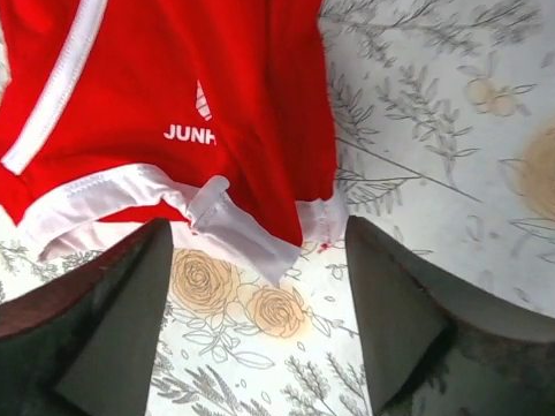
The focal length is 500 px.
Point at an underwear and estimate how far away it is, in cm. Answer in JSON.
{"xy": [165, 120], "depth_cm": 21.8}
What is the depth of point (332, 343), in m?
0.232
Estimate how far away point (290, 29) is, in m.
0.192
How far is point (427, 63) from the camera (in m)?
0.195
